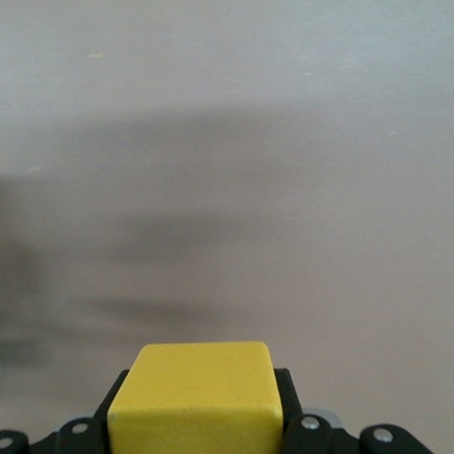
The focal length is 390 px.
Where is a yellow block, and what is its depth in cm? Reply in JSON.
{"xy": [195, 414], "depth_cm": 10.6}
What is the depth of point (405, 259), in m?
0.445
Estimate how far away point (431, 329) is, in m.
0.475
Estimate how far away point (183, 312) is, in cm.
51.3
